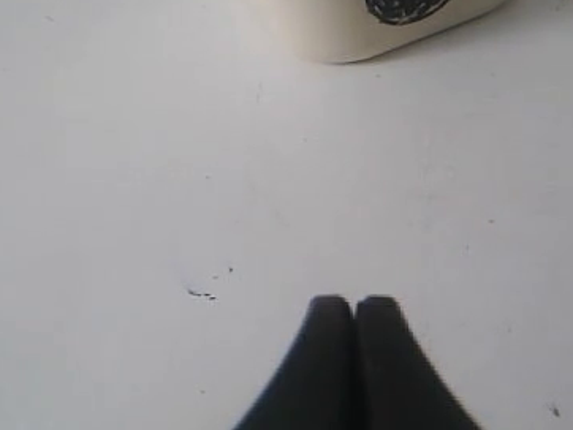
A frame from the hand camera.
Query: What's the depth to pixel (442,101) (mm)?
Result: 418
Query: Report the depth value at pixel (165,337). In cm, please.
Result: 33.8
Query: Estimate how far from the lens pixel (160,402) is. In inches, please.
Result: 12.3
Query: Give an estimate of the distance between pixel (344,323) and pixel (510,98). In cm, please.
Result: 32.8
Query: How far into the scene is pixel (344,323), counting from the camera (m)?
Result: 0.107
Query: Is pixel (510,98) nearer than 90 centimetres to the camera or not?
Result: yes
